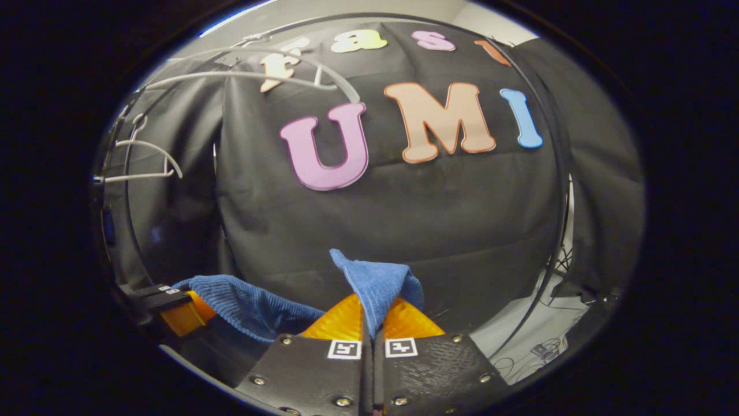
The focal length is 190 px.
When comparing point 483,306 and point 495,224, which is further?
point 483,306

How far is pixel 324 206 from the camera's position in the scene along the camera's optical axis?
0.57m

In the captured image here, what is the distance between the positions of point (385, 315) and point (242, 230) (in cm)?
67.3

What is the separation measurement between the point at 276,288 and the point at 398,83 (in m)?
0.92

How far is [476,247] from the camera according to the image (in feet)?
1.80

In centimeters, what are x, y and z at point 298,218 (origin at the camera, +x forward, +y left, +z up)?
(57.1, 23.9, -2.3)

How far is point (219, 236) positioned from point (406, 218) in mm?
684

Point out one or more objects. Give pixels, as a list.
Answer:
- rail [231, 75]

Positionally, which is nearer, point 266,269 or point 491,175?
point 491,175

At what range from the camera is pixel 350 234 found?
0.57 metres

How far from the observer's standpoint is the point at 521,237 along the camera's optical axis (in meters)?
0.53

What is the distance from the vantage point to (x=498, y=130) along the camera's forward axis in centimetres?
47.8

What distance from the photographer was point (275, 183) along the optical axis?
56.4 centimetres

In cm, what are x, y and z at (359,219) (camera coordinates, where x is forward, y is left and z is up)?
(56.5, 3.6, -2.5)

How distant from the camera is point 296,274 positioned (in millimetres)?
576

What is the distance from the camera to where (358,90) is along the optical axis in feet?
1.59

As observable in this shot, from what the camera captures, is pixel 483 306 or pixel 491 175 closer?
pixel 491 175

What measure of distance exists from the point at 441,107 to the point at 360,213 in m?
0.47
